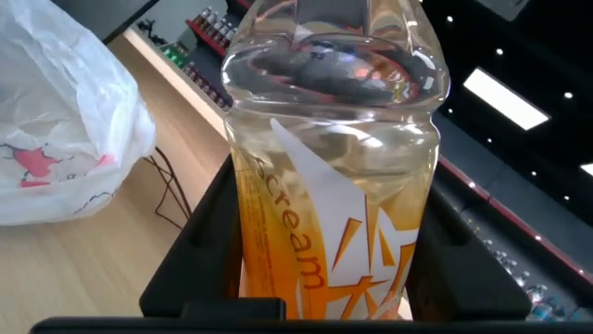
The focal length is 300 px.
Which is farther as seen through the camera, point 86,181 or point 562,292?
point 562,292

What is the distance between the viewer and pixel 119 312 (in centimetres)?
27.2

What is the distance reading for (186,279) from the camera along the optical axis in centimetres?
6.7

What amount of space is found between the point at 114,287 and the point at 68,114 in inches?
9.04

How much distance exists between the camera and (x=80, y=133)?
0.383m

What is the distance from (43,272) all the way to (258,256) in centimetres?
26.2

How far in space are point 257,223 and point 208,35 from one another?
225.1 cm

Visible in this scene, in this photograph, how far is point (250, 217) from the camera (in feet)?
0.286

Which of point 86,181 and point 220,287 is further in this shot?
point 86,181

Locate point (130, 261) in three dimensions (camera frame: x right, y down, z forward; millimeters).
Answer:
(-185, 104, 337)

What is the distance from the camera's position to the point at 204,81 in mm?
2103

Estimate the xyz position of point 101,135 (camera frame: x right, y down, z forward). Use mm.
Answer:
(-233, -38, 361)

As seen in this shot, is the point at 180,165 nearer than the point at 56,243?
No

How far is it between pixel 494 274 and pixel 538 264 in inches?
85.43

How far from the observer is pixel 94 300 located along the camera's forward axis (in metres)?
0.265

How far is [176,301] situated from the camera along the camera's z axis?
0.204ft

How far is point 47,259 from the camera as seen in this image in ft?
0.860
